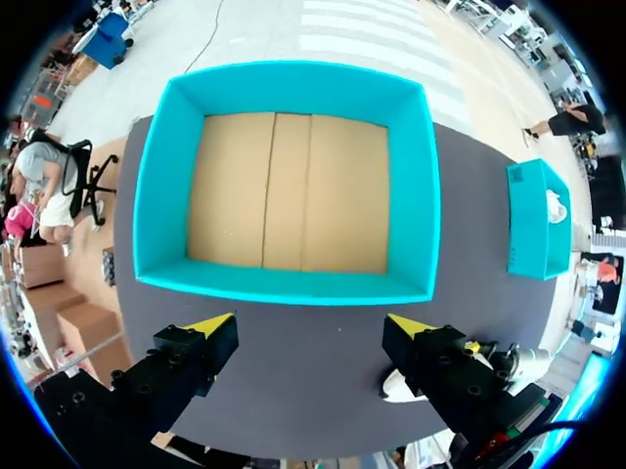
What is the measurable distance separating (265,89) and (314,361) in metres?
0.480

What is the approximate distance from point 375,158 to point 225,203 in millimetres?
272

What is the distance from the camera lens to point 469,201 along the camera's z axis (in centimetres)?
35.8

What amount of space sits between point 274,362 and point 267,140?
1.341 feet

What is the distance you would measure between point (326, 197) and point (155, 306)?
409 millimetres

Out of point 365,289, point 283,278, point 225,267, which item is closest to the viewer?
point 365,289

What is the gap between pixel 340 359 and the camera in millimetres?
352

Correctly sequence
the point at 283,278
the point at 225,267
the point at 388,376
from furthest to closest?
the point at 388,376 → the point at 225,267 → the point at 283,278

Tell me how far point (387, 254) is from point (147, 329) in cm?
53.7

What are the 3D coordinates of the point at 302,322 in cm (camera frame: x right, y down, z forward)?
(-1.5, 14.7, 34.5)

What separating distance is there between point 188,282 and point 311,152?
0.896ft

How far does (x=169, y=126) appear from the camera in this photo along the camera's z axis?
21.9 centimetres

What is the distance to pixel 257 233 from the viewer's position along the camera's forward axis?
12.98 inches

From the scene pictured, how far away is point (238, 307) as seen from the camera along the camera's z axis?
33.7 cm

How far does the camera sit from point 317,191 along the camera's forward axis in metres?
0.334

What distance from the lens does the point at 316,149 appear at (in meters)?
0.330

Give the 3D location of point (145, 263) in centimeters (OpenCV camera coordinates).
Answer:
(-21.7, 3.1, 20.5)

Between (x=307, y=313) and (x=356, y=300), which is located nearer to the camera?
(x=356, y=300)

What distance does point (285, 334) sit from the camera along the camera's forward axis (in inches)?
13.53

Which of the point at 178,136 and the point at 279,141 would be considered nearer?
the point at 178,136

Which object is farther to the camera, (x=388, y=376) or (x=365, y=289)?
(x=388, y=376)

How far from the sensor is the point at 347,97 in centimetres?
26.3

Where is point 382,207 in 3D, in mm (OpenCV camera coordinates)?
(125, -55, 342)
